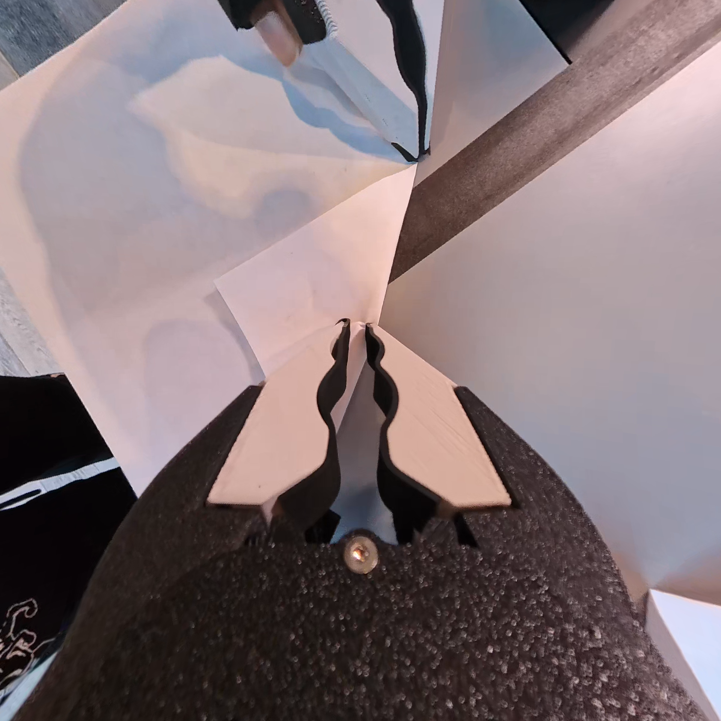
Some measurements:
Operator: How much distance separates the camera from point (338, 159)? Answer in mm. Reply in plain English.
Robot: Looking through the camera, point (338, 159) is about 153 millimetres away.
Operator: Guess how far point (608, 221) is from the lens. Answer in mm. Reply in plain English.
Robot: Along the camera's viewing axis, point (608, 221) is 146 millimetres out.
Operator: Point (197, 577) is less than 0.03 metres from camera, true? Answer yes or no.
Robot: No.
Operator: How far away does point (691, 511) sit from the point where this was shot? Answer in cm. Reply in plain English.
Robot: In camera coordinates, point (691, 511) has a depth of 14.6 centimetres.
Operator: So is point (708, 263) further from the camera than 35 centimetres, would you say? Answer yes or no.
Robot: No.
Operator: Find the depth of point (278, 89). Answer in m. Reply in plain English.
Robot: Point (278, 89) appears at a camera distance of 0.154 metres.
